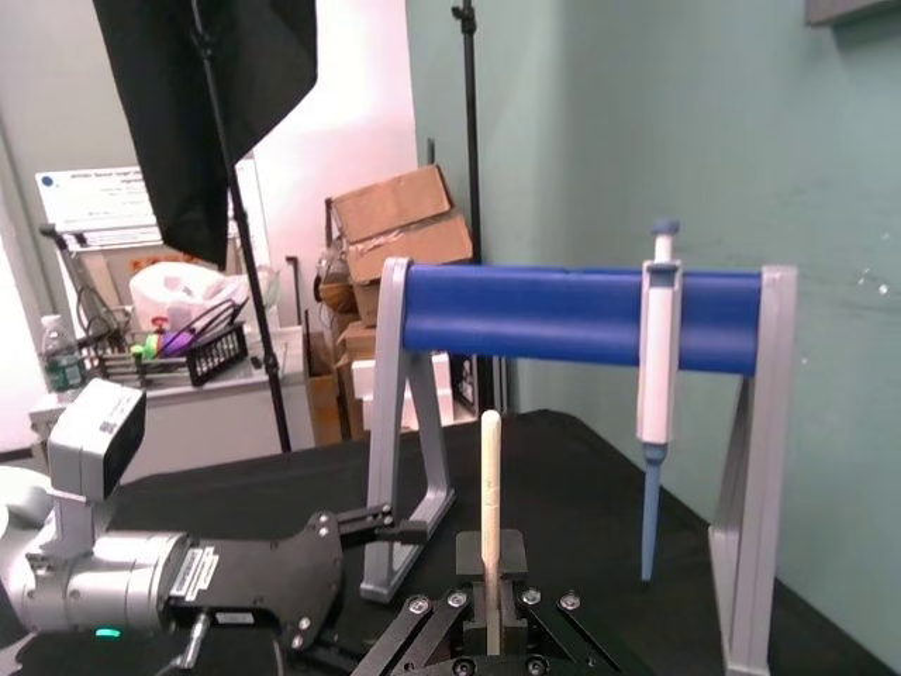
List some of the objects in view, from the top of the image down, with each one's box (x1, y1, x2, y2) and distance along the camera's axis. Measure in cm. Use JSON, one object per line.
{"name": "black softbox", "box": [94, 0, 317, 268], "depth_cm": 107.2}
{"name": "cardboard box", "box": [331, 165, 452, 244], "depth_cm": 174.5}
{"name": "cardboard box", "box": [346, 210, 472, 283], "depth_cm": 175.9}
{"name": "white plastic bag", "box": [130, 262, 248, 331], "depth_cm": 133.1}
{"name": "cardboard box", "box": [353, 282, 380, 327], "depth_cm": 179.8}
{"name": "clear plastic bottle", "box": [41, 315, 86, 401], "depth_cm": 116.1}
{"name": "cardboard box", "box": [338, 321, 376, 362], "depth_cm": 179.4}
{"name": "black plastic basket", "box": [184, 323, 248, 387], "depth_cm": 121.3}
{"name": "white cabinet", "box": [31, 328, 314, 483], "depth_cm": 119.5}
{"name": "cardboard box", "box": [305, 332, 342, 446], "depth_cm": 216.6}
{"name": "cardboard box", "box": [352, 352, 450, 400], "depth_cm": 173.4}
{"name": "cardboard box", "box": [336, 355, 366, 441], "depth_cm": 189.6}
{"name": "cardboard box", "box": [362, 390, 455, 430], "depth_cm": 177.5}

